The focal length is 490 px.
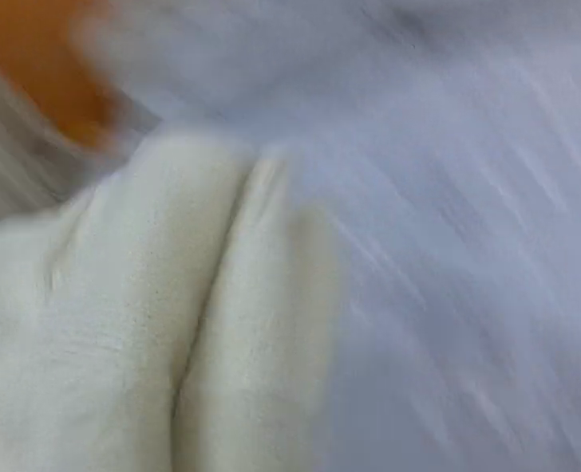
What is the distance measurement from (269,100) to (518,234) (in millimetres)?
662

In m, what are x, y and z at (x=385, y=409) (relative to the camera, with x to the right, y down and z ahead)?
(0.074, 0.122, 0.347)

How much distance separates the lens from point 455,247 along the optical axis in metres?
0.451

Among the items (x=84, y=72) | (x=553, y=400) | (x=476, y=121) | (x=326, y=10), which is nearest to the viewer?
(x=553, y=400)

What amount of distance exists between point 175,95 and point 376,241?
761 millimetres

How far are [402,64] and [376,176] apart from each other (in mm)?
353

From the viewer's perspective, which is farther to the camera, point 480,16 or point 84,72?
point 84,72

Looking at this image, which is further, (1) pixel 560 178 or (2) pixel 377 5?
(2) pixel 377 5

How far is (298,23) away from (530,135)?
68.2cm

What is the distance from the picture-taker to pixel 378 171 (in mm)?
606

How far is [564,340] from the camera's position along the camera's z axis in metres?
0.326

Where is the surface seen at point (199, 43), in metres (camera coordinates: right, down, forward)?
(-0.203, -0.507, 1.208)

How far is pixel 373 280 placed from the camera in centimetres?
46.6

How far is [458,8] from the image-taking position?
954 millimetres

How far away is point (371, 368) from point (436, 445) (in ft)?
0.301

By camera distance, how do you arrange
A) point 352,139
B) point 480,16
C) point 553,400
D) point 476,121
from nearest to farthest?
point 553,400 < point 476,121 < point 352,139 < point 480,16

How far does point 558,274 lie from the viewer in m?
0.374

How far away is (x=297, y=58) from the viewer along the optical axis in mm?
1037

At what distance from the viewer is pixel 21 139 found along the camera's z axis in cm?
199.4

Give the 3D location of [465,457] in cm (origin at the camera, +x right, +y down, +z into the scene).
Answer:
(12.4, 13.5, 29.3)

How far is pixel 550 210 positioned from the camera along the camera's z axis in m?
0.431

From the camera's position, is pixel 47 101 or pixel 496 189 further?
pixel 47 101

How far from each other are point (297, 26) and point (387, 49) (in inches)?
9.10
